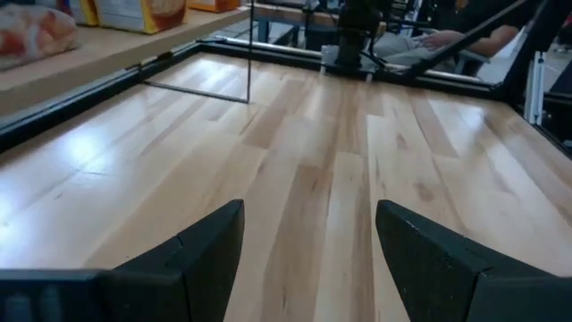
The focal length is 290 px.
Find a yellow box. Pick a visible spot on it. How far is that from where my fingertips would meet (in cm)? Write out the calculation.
Where the fingertips would meet: at (314, 214), depth ≈ 11.0 cm
Yellow box: at (144, 16), depth ≈ 21.8 cm
Ahead = object depth − fingertip depth = 21.8 − 11.0 = 10.8 cm
Right of the fingertips ≈ -11.9 cm
Down from the fingertips ≈ -13.1 cm
Total distance = √(ahead² + right² + down²) = √(10.8² + (-11.9)² + (-13.1)²) = 20.7 cm
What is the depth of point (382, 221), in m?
0.101
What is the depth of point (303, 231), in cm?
27.2
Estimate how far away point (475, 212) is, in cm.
32.0
